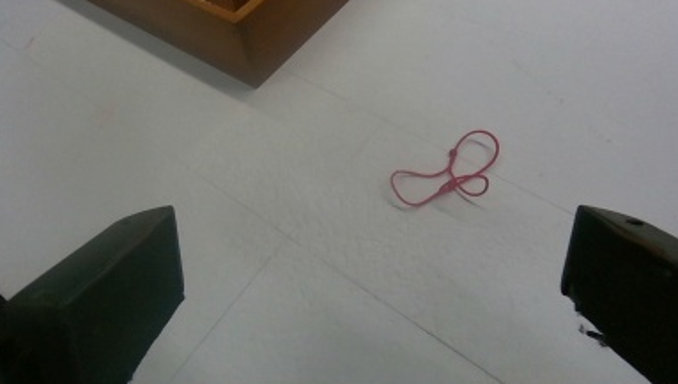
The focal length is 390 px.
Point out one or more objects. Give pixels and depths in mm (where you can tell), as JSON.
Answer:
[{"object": "cord", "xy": [446, 172]}, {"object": "box", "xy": [254, 45], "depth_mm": 226}]

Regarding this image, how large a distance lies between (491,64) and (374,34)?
0.08m

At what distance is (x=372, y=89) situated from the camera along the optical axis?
247mm

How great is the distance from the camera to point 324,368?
16.9cm

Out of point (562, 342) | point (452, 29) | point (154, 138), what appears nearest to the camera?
point (562, 342)

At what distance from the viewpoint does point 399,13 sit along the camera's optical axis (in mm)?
282

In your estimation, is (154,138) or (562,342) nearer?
(562,342)

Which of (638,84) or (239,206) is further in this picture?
(638,84)

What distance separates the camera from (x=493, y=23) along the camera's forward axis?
0.27 m

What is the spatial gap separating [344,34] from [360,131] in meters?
0.09

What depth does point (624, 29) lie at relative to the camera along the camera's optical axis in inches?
10.40

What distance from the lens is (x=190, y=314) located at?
7.26 inches

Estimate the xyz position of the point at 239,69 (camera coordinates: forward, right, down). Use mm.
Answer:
(245, -63, -78)

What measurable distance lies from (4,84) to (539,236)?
35.9 cm

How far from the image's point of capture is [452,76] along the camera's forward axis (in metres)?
0.25

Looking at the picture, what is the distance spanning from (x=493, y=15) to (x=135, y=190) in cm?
26.6

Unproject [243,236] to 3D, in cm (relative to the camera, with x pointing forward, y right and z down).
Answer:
(20.2, -5.0, 2.3)

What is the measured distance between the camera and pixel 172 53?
27.2 centimetres
